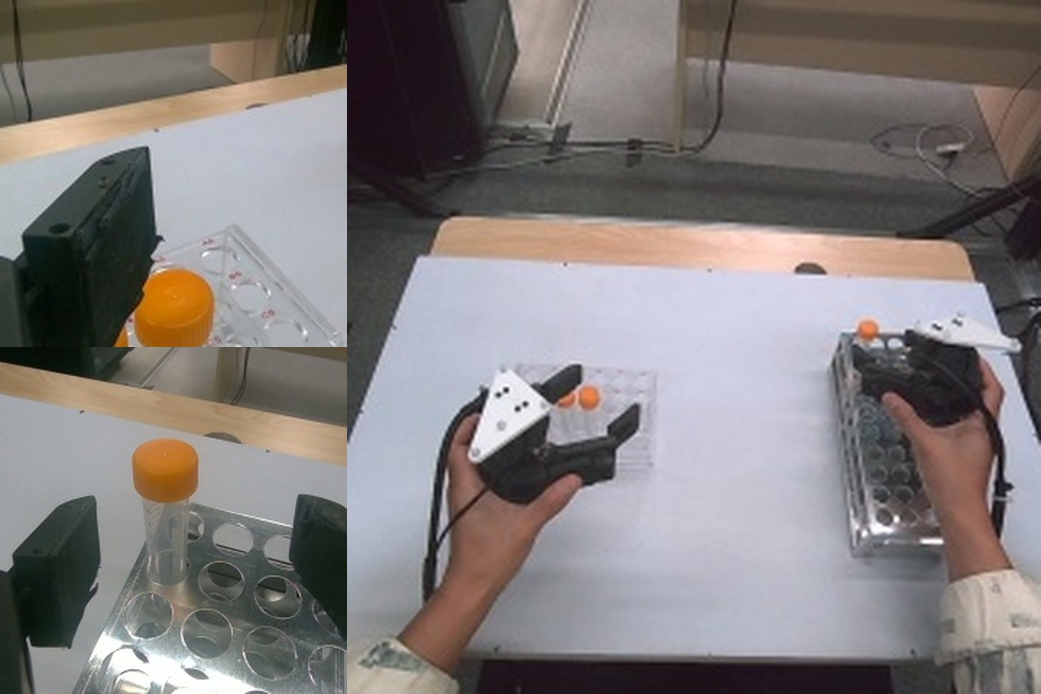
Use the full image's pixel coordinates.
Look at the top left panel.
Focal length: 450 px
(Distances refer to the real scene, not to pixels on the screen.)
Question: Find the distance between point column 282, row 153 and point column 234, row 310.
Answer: 9.9 inches.

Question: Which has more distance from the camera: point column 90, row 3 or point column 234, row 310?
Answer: Point column 90, row 3.

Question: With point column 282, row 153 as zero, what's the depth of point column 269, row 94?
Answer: 6.3 inches.

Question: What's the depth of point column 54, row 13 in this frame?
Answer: 57.6 inches.

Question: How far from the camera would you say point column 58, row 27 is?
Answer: 58.6 inches.

